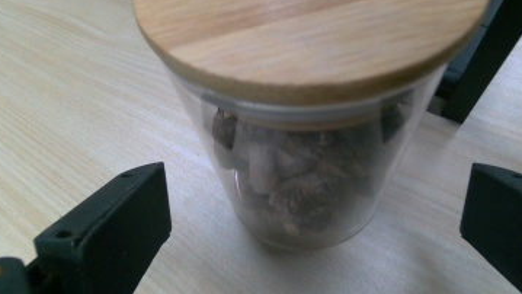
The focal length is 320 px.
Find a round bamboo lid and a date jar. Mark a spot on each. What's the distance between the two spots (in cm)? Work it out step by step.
Round bamboo lid: pixel (281, 41), depth: about 4.9 cm
Date jar: pixel (304, 60), depth: about 4.7 cm
Difference in the image plane: about 0.5 cm
Depth difference = 4.9 - 4.7 = 0.2 cm
Distance = sqrt(difference in the image plane^2 + depth difference^2) = sqrt(0.5^2 + 0.2^2) = 0.5 cm
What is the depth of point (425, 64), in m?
0.05
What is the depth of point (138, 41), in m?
0.19
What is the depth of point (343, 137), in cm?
6.5
